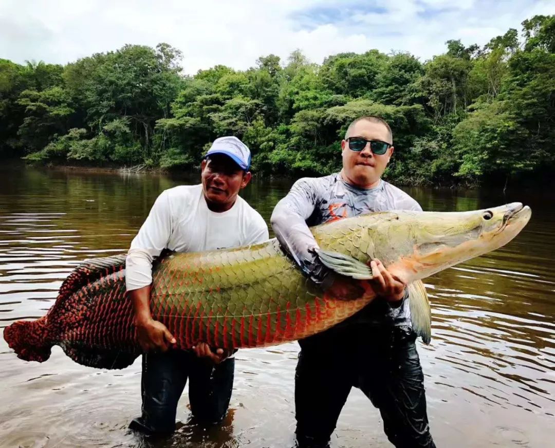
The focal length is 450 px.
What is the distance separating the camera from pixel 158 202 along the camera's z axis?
2.65 metres

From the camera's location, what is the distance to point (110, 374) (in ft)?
13.0

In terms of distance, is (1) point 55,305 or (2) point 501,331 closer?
(1) point 55,305

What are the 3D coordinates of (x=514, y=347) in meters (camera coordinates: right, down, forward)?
(2.58, 1.34, 4.92)

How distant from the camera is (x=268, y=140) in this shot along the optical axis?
38.8 metres

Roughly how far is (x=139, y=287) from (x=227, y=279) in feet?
1.58

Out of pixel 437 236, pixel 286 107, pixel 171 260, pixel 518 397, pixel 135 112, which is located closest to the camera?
pixel 437 236

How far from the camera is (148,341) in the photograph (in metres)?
2.54

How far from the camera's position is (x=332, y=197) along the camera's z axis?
2.69 metres

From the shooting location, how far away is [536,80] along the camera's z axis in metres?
25.3

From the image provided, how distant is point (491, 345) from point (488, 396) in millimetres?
1241

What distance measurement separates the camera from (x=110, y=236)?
9.88 meters

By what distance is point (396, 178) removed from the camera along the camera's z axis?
3319 centimetres

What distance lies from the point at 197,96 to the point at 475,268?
1536 inches

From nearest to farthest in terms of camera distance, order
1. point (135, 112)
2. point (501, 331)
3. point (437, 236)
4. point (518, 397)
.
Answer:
point (437, 236) → point (518, 397) → point (501, 331) → point (135, 112)

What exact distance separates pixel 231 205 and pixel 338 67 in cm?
3817

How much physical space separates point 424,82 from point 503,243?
3438cm

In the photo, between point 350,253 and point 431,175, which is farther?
point 431,175

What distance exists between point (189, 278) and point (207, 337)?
1.12 ft

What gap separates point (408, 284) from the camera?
2334 mm

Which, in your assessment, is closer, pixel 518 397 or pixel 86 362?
pixel 86 362

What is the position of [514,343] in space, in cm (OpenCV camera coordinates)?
(262, 133, 499)

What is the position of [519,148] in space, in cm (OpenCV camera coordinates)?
(1417, -440, 2641)
